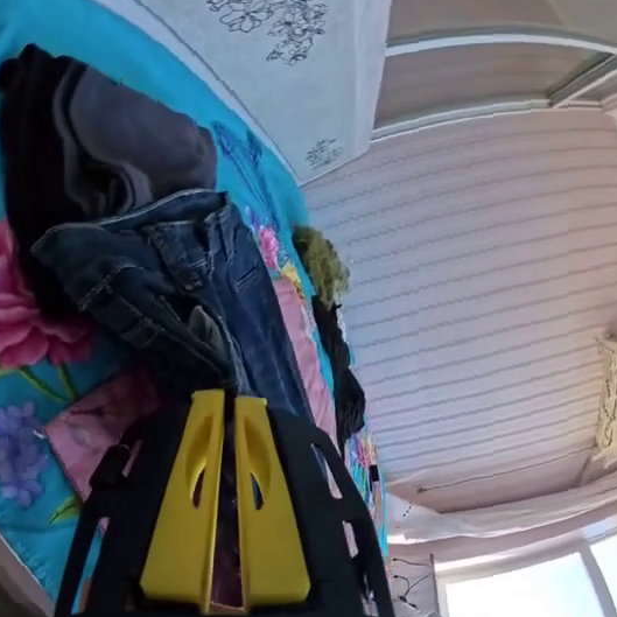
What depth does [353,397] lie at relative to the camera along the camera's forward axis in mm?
1422

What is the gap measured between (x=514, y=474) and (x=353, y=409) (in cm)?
218.0

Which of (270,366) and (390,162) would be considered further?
(390,162)

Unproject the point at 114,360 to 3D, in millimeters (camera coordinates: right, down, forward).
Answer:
(-163, 39, 244)

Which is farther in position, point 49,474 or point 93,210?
point 93,210

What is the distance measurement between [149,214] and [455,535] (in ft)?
10.195

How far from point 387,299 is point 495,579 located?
2515 mm

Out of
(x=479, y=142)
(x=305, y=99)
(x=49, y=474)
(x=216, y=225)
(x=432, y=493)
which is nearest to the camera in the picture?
(x=49, y=474)

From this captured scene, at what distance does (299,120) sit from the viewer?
1.269 metres

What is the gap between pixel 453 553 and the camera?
2175 mm

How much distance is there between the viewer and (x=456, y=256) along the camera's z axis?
2199mm

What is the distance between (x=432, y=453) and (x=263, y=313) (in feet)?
8.284

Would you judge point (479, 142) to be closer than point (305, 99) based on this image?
No

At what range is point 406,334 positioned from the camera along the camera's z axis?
7.773 feet

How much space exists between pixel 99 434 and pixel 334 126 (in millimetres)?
1601

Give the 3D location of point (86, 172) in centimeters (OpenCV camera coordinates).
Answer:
(-17.9, -13.0, 23.5)

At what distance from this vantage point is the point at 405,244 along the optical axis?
2.238 meters

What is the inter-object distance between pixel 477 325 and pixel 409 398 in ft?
2.433

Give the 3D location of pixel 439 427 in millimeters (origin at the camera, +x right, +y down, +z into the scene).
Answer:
(1085, 888, 2461)

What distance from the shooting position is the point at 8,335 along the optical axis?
0.176 m

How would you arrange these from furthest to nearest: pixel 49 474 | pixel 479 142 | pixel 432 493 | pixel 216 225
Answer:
1. pixel 432 493
2. pixel 479 142
3. pixel 216 225
4. pixel 49 474

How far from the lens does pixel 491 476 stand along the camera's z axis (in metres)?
2.447

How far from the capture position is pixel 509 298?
2191mm
